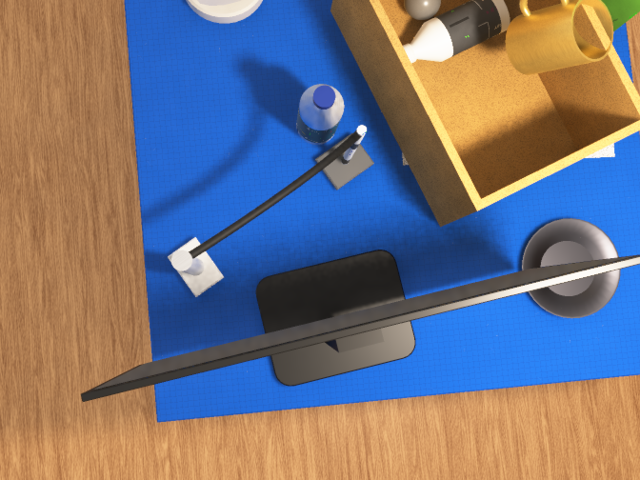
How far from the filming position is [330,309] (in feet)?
3.988

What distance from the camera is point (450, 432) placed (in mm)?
1928

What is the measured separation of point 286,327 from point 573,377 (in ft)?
1.472

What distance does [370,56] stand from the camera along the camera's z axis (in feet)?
3.825

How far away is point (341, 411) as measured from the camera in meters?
1.915

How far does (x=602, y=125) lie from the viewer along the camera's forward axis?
1.154 m

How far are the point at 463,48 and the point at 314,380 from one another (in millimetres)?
550

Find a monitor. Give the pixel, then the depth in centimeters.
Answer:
(339, 297), 121.8 centimeters

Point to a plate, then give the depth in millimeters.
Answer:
(569, 249), 1252 millimeters

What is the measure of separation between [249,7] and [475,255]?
51.5 centimetres

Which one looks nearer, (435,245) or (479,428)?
(435,245)

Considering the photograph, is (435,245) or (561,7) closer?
(561,7)

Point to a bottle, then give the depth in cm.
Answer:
(458,30), 120.2 cm

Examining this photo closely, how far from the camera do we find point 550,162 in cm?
126.1

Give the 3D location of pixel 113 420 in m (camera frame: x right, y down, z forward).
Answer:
(-0.485, 0.425, 1.879)

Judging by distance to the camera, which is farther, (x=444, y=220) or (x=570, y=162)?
(x=444, y=220)

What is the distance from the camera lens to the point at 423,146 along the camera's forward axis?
1121 mm

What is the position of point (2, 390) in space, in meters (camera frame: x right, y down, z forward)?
(-0.746, 0.352, 1.868)

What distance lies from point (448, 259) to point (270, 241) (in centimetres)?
27.6

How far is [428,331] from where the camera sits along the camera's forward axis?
1.233 m
